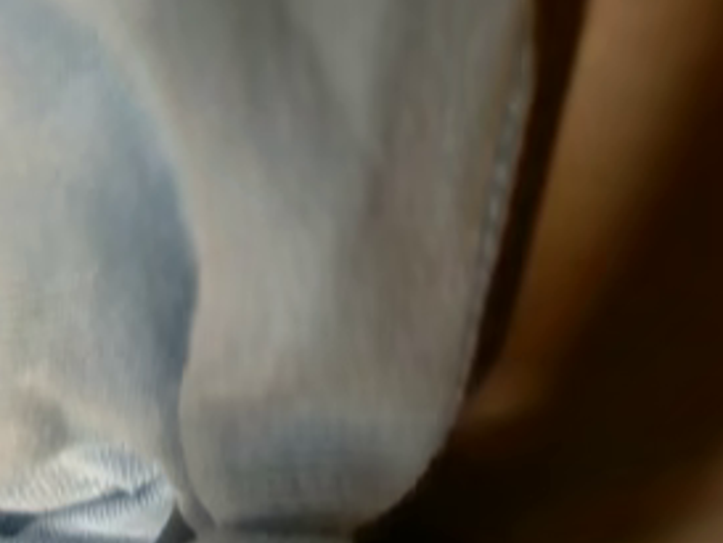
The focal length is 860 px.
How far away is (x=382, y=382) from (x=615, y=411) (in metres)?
0.02

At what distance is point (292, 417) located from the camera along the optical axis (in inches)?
3.13

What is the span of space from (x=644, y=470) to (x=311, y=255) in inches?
1.45

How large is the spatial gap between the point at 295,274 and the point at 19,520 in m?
0.05

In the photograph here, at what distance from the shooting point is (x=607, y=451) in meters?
0.08

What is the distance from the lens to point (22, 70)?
0.263 feet

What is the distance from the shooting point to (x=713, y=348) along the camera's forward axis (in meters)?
0.08

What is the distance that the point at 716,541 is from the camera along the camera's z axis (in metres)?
0.09

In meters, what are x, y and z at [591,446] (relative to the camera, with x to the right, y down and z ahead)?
(0.021, 0.016, 0.084)

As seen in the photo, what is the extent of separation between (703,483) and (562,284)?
0.02 meters

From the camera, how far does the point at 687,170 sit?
7.2cm

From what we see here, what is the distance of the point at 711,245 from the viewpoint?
74 mm

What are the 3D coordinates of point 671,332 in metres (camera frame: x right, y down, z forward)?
(0.026, 0.005, 0.078)

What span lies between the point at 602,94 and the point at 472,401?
0.03m

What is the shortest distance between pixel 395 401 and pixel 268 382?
0.038 ft

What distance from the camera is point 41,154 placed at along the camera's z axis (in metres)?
0.08

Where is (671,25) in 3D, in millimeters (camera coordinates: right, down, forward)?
(23, -19, 68)

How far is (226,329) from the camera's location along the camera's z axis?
8.0 centimetres
